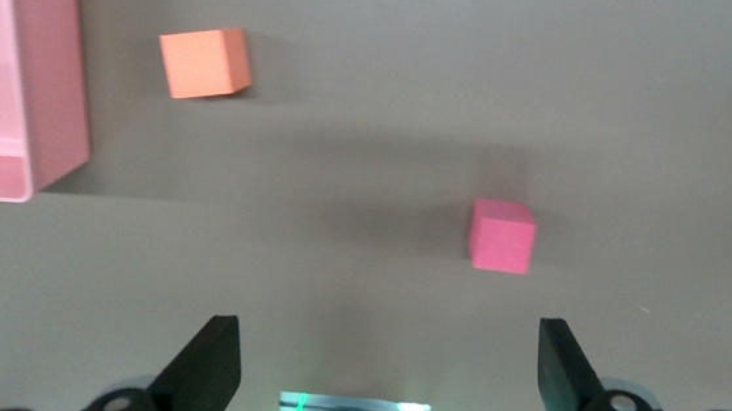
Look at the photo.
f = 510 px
Prompt: How broad is the block @ (207,63)? (in centimetres) Return JSON.
Response: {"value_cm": 8.1}

Prompt: How far does the camera sit from the block @ (207,63)? (in centimetres) Return JSON.
Response: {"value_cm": 49.2}

